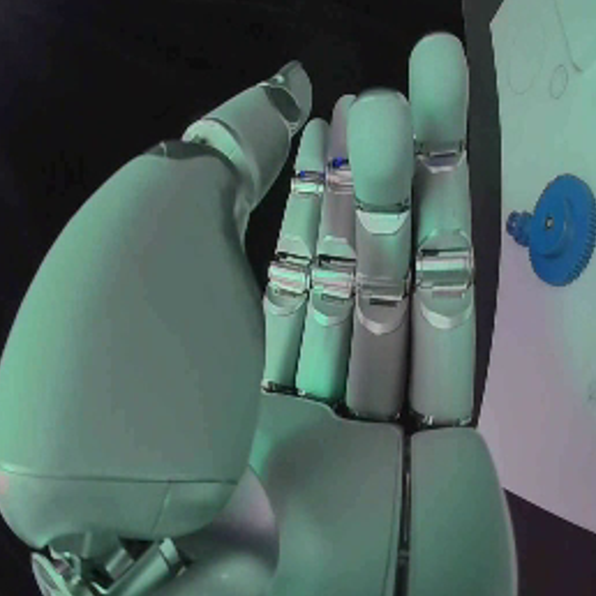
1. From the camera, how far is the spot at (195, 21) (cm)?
about 65.0 cm
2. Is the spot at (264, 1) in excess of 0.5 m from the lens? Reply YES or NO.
YES
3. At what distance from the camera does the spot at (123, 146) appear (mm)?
about 609 mm
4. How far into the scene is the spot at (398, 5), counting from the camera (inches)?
about 26.3 in
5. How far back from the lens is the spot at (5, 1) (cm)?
about 67.6 cm
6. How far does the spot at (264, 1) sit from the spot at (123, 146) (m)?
about 0.487 m
